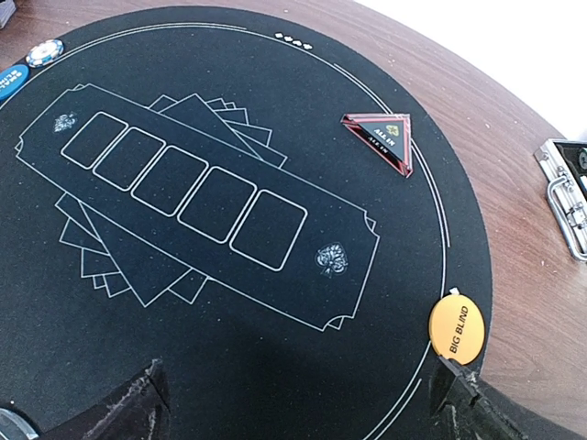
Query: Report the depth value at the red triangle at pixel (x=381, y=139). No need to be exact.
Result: I'd estimate 24 cm.
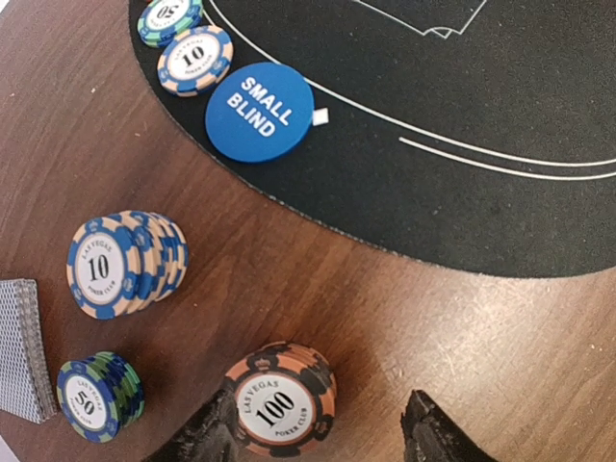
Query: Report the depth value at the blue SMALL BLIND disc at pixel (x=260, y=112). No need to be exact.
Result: I'd estimate 13 cm.
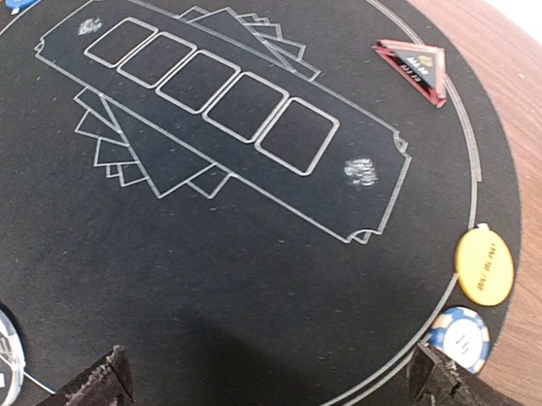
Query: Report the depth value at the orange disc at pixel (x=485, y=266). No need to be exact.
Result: I'd estimate 17 cm.
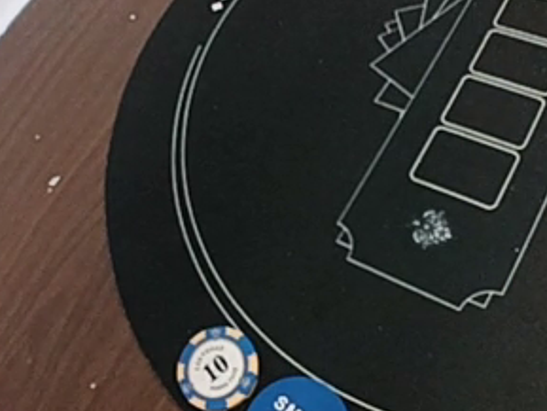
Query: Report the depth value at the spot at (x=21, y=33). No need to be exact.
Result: I'd estimate 49 cm.
